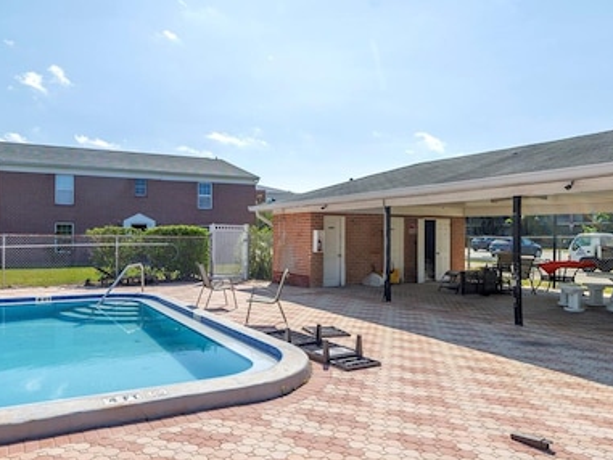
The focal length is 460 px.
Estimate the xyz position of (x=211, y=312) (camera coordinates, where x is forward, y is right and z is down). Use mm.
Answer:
(10233, -2185, 1883)

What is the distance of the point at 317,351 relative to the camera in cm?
690

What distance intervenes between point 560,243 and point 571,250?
15.1m

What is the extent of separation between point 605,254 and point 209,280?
986 inches

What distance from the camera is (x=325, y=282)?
52.0 ft

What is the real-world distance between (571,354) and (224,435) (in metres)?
5.98

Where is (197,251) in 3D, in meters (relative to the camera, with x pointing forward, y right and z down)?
(17.31, -4.26, 0.84)

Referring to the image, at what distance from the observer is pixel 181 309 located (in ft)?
35.0

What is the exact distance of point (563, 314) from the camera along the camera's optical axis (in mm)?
11855

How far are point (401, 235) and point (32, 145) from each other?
2174 cm

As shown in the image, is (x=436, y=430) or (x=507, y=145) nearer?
(x=436, y=430)

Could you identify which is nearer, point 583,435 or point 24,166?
point 583,435

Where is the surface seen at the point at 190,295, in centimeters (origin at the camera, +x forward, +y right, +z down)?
(1328, -347, 194)

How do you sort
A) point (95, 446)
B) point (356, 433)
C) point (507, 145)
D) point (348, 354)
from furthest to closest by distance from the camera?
point (507, 145) > point (348, 354) > point (356, 433) > point (95, 446)

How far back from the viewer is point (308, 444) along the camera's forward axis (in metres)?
3.81

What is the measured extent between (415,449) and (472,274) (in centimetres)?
1188

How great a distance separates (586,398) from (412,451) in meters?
2.76

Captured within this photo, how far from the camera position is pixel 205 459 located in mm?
3400

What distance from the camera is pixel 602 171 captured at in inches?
323

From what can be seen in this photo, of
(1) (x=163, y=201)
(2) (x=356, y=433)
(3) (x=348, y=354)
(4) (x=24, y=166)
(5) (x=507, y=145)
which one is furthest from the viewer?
(1) (x=163, y=201)

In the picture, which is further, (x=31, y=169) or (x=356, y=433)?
(x=31, y=169)

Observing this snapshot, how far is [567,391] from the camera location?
5748mm

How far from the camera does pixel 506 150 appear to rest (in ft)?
47.4
